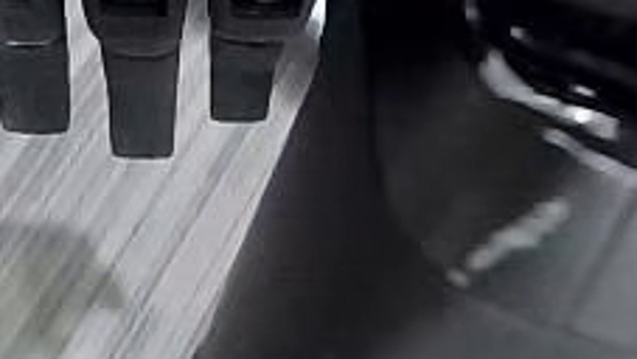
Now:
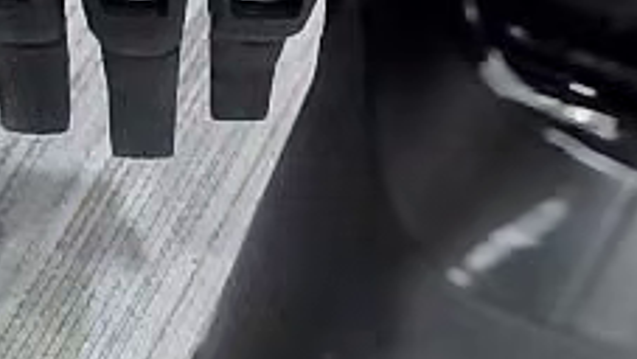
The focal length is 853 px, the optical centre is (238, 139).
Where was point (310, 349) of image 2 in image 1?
on the gripper
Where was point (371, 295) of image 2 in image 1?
on the gripper
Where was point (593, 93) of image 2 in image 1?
on the gripper
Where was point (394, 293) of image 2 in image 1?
on the gripper
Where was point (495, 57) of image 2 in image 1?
on the gripper
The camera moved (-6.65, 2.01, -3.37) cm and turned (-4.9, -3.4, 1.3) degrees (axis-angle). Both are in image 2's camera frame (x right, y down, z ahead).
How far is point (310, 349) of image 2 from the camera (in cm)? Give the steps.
Same point in image 1: it moves with the camera, so can't triangulate
Depth ~ 6.5 cm
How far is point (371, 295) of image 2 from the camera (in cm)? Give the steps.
Same point in image 1: it moves with the camera, so can't triangulate
Depth ~ 6.1 cm
